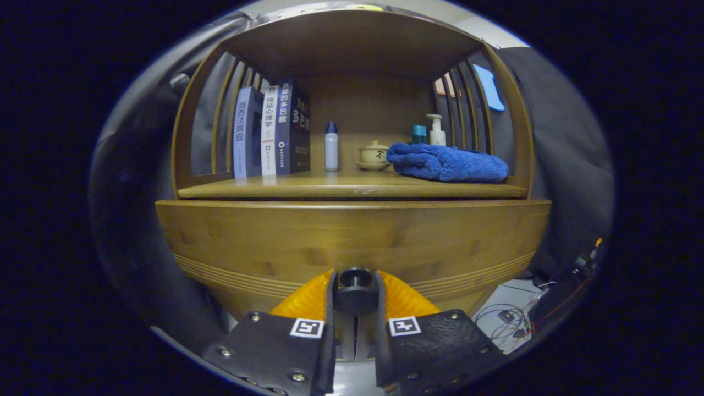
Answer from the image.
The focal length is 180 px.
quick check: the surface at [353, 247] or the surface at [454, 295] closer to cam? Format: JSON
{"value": "surface at [353, 247]"}
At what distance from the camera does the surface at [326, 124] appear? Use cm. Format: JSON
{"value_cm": 48.9}
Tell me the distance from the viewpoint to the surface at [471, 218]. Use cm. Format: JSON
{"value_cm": 17.0}
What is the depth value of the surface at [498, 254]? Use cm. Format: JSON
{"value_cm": 18.8}
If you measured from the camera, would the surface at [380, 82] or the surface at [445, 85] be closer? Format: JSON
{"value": "surface at [445, 85]"}
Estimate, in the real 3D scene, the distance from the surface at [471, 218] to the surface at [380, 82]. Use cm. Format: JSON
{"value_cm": 55.2}
